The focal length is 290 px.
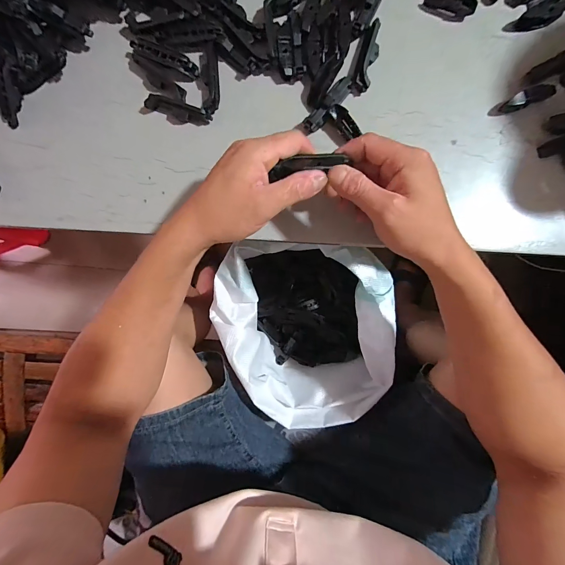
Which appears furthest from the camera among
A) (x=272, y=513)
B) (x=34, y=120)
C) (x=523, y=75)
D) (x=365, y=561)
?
(x=34, y=120)

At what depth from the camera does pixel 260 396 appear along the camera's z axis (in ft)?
1.52

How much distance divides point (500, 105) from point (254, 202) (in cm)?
30.0

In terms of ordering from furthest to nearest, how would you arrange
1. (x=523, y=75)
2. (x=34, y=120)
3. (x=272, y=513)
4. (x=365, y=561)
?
(x=34, y=120), (x=523, y=75), (x=272, y=513), (x=365, y=561)

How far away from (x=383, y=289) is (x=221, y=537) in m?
0.34

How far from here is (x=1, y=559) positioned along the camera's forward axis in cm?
17.2

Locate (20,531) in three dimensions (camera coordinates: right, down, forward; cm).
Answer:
(-16.6, 15.7, 18.6)

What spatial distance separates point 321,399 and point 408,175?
0.36 metres

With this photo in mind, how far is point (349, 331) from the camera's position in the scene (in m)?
0.56

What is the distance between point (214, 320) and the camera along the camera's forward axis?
0.45 m

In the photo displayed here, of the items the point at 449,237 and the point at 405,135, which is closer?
the point at 449,237

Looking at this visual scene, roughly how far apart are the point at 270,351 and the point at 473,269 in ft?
1.23

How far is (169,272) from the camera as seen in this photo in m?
0.27

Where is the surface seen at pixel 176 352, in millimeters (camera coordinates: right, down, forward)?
(-147, 98, 410)

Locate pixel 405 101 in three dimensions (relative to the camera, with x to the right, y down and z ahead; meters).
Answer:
(0.135, -0.200, 0.324)

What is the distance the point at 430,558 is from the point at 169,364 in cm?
33.5

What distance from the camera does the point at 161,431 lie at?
1.211ft

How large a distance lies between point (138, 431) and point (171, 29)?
0.47 meters

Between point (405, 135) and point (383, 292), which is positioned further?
point (383, 292)

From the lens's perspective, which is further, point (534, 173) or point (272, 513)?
point (534, 173)

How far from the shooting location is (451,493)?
0.34 meters

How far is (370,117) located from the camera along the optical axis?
0.32 meters

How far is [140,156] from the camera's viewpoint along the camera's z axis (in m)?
0.35
